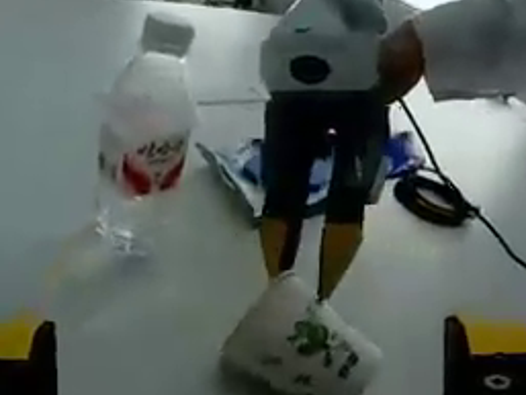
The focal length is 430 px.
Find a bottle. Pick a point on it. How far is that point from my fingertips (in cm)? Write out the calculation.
Where the fingertips would meet: at (242, 302), depth ≈ 12.4 cm
Bottle: at (148, 119), depth ≈ 25.7 cm
Ahead = object depth - fingertip depth = 25.7 - 12.4 = 13.3 cm
Right of the fingertips ≈ -5.9 cm
Down from the fingertips ≈ -6.0 cm
Total distance = √(ahead² + right² + down²) = √(13.3² + (-5.9)² + (-6.0)²) = 15.7 cm
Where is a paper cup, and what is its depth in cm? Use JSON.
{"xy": [289, 342], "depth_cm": 21.6}
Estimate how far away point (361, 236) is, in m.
0.25
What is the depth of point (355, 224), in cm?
25.4
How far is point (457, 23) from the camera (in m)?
0.29
